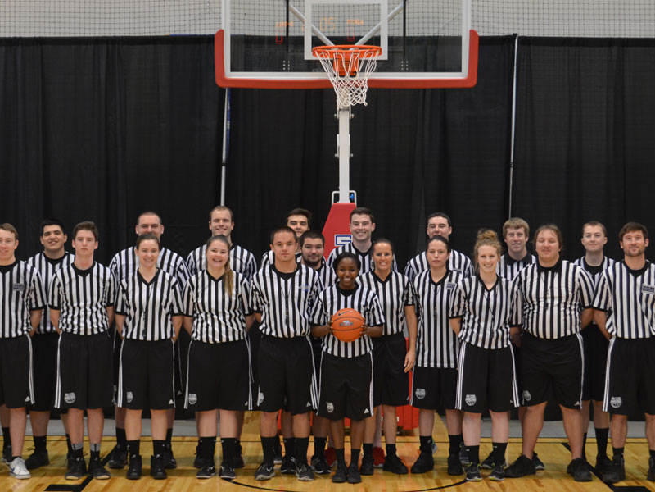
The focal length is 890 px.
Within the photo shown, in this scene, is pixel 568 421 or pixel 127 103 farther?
pixel 127 103

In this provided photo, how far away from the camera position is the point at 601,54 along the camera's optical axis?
7659 millimetres

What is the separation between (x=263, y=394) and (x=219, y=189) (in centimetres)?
276

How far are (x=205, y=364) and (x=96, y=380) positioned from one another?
661 mm

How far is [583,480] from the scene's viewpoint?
5.36 m

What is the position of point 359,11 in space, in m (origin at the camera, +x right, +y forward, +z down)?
(0.24, 6.70, -1.76)

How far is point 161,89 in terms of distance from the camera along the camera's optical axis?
7598 mm

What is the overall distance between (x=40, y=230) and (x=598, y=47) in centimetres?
500

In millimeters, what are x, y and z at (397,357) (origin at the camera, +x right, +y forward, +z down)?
(425, 5439, 680)

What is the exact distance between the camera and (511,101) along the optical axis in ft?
24.9

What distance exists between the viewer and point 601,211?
25.2 feet

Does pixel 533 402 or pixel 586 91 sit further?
pixel 586 91

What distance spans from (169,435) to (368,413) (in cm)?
141

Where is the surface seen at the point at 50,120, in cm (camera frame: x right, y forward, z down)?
(-238, 760, -107)

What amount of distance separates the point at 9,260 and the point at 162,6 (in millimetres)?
4170

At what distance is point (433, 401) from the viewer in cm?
550

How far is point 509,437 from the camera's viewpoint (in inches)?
271

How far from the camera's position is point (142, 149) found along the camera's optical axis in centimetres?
762

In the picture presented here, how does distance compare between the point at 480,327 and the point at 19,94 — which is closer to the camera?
the point at 480,327

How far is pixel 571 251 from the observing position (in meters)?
7.72

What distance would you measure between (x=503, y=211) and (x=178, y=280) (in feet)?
11.2
